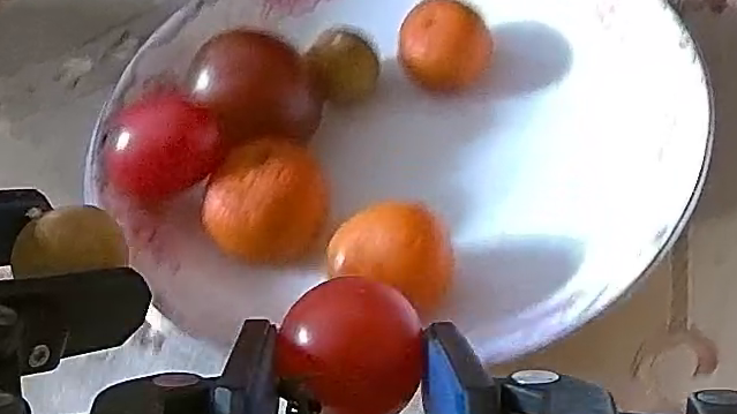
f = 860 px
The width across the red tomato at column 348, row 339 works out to 2.5 cm.
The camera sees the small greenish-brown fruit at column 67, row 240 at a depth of 18.2 cm.
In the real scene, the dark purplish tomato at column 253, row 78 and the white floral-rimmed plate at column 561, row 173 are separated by 9.5 cm, point to point.
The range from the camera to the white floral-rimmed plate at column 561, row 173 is 24.9 cm.
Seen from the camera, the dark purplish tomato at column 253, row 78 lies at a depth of 25.1 cm.
